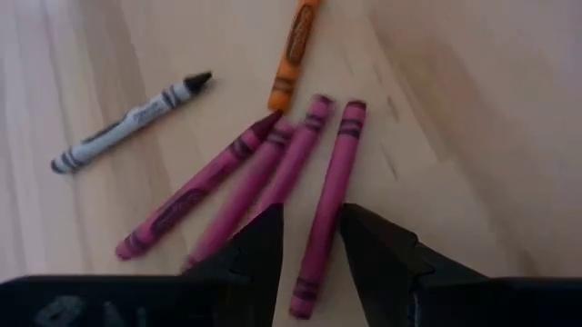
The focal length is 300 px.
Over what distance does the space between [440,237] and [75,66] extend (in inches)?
7.90

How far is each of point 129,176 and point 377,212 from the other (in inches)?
4.49

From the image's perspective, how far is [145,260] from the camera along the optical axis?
12.9cm

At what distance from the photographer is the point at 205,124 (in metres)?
0.135

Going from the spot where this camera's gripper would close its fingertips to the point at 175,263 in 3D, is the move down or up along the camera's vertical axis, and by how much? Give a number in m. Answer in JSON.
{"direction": "down", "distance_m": 0.022}

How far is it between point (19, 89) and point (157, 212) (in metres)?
0.129

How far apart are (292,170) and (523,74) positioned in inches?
3.61

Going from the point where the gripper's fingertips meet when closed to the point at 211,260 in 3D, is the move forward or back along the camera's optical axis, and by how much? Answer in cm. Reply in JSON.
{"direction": "back", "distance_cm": 4.6}

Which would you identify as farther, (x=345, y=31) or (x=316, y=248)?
(x=345, y=31)

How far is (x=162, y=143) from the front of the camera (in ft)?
0.455

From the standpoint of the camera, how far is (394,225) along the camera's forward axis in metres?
0.084

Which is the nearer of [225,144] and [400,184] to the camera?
[400,184]

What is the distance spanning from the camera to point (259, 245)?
2.78 inches

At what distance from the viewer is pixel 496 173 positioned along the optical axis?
0.102 meters

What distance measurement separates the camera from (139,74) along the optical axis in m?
0.151

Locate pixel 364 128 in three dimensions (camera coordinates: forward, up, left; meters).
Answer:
(0.117, 0.015, -0.028)

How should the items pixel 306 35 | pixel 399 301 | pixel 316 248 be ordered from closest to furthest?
pixel 399 301, pixel 316 248, pixel 306 35

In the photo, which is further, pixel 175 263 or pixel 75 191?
pixel 75 191

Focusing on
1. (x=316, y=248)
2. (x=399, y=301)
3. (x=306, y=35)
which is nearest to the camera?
(x=399, y=301)

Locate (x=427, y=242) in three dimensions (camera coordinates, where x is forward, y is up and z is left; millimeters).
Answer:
(103, -27, -47)

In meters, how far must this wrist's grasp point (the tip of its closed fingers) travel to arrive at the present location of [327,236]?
0.007

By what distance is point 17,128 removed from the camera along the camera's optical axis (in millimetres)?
165

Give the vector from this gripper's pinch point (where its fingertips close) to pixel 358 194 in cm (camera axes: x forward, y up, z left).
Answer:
(0.3, 0.8, -1.5)

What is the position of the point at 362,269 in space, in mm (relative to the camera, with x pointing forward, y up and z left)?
(92, -32, -22)

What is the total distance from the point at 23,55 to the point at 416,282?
0.239 m

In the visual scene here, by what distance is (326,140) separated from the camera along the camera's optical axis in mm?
119
